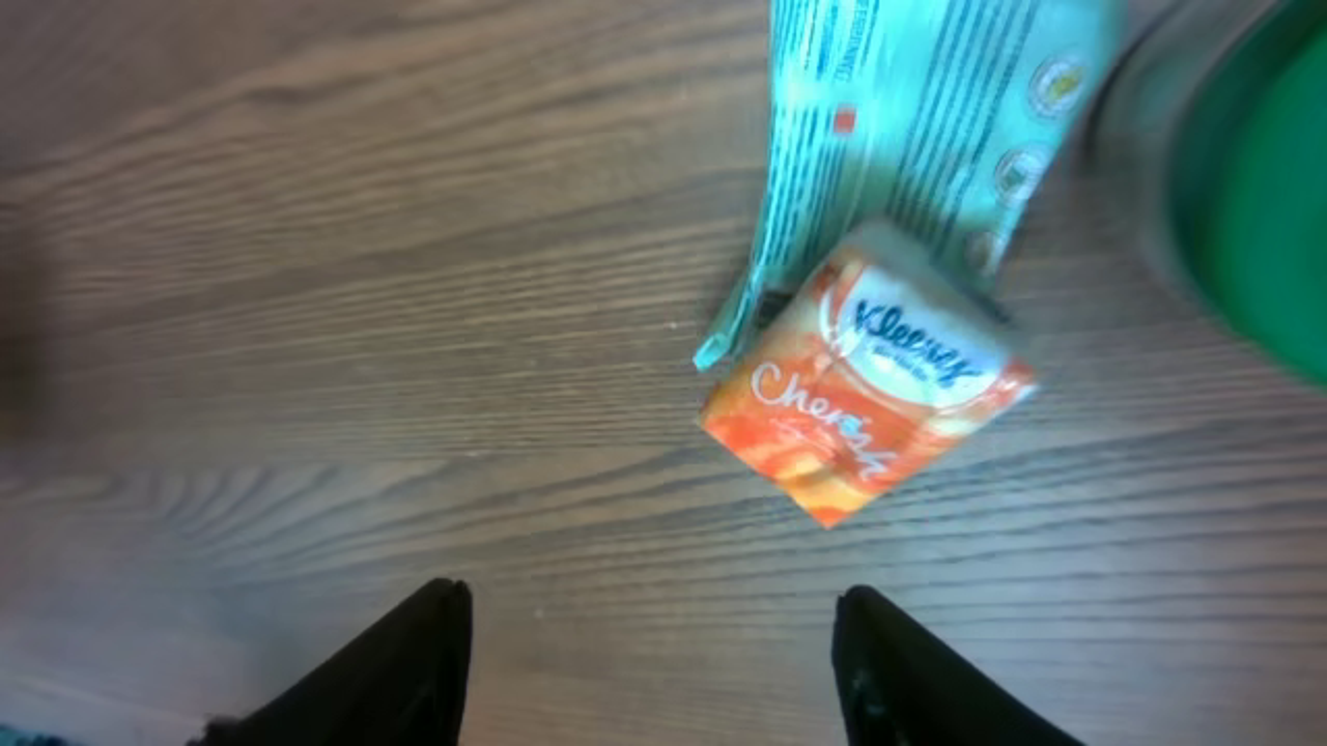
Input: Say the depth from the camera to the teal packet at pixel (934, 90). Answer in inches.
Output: approx. 6 in
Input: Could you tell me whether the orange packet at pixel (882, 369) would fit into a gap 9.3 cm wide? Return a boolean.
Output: true
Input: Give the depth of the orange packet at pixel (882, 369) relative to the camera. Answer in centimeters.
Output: approx. 15 cm
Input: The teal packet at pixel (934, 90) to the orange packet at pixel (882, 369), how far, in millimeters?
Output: approx. 64 mm
